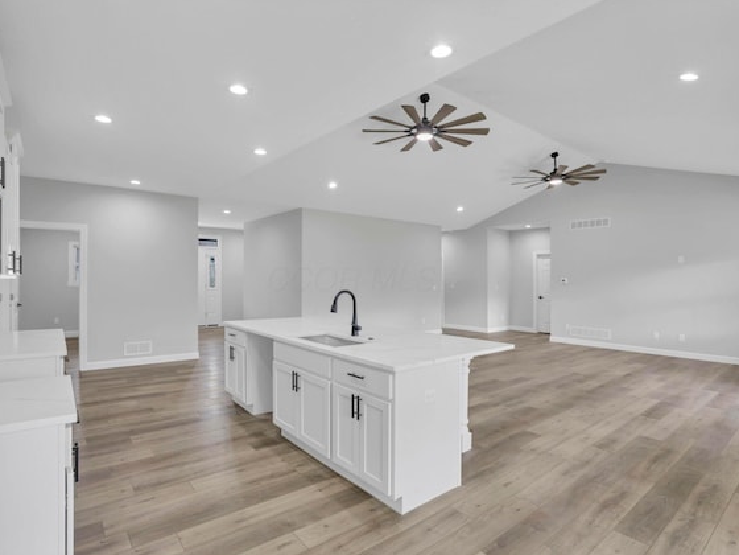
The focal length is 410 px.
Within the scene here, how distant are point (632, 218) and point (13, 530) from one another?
29.7 ft

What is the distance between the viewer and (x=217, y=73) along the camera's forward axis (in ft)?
8.55

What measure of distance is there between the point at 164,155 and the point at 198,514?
3513 mm

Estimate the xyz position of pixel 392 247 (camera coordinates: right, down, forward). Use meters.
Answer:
(0.49, -0.65, 9.14)

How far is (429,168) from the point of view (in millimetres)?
6785

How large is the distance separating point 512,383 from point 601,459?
215cm

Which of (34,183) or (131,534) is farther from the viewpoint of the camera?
(34,183)

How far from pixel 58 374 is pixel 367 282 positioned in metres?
6.57

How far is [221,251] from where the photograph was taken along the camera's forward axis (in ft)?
35.2

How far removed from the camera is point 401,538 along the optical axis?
2.17 meters

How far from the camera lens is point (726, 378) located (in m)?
5.83

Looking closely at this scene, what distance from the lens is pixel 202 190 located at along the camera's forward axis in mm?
6088

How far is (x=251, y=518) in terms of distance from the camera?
231cm

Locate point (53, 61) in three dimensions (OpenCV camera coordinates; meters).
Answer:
(-1.91, -1.30, 2.41)

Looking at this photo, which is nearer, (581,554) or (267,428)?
(581,554)

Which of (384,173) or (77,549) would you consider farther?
(384,173)

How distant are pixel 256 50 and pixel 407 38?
2.82 ft

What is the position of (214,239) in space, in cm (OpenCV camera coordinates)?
(-406, -98, 1064)

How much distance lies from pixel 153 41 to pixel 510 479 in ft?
11.4

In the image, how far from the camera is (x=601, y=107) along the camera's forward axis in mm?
4423

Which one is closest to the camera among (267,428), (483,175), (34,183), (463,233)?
(267,428)

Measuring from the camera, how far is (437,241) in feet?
32.9

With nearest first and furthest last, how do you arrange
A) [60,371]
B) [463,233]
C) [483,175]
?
[60,371] → [483,175] → [463,233]
